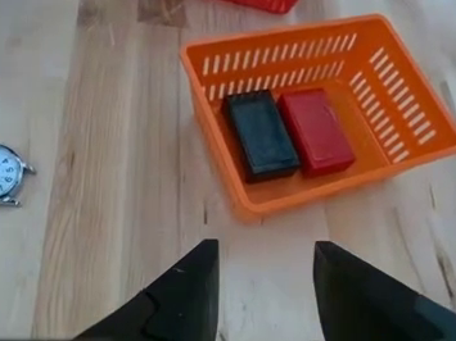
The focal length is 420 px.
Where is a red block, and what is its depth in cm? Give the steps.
Location: (311, 121)
Endpoints: (301, 91), (331, 172)
Size in the image = sqrt((331 - 301)^2 + (172 - 91)^2) = 86 px
Actual size: about 6.2 cm
Depth = focal length * actual size / size in the image = 420 * 6.2 / 86 = 30.3 cm
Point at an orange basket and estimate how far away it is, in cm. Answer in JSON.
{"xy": [346, 57], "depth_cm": 31.1}
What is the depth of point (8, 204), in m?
0.241
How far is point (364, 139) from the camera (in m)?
0.312
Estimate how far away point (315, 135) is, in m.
0.284
